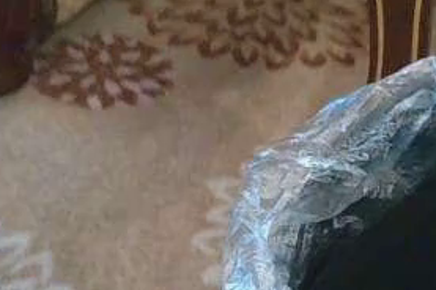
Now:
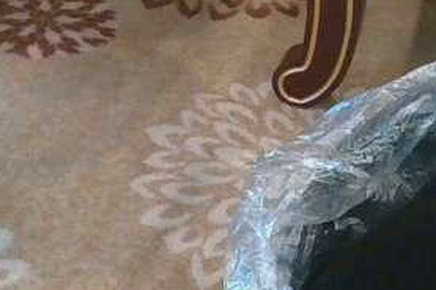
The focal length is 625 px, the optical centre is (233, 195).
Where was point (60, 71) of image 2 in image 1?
[120, 122]
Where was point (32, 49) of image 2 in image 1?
[92, 100]
